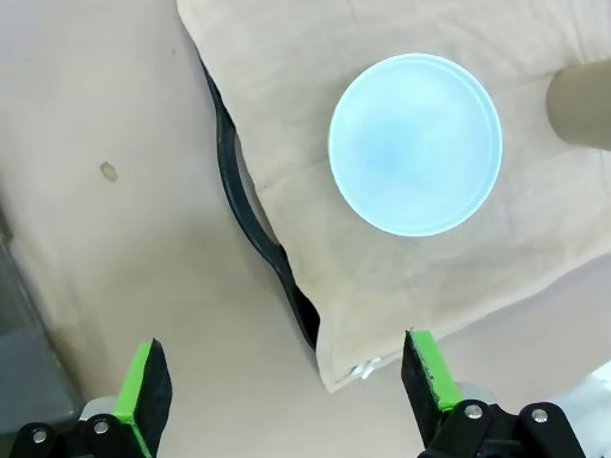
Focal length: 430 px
Input: Depth reading at the tray @ (232, 186) in inches?
Output: 10.7 inches
Input: Estimate how far from the lens the point at (461, 449) is. (in inches)
Output: 3.3 inches
Input: Where along the depth axis is the point at (172, 7), counting from the camera in inches?
Output: 10.9 inches
Input: I'd like the distance from the camera to the point at (81, 127). (in inches)
Output: 11.3 inches
Input: how far between the tray @ (232, 186) and the point at (313, 418)
(in inches)
Output: 8.5 inches
Input: How far is the point at (81, 127) away from the point at (159, 270) in inches?
Output: 4.9 inches
Input: Work out how far the point at (159, 270) is from the camera's viewpoint. (in inches)
Output: 12.4 inches
Input: Could you estimate how far the point at (498, 333) is from the camera in inches?
Output: 14.1 inches
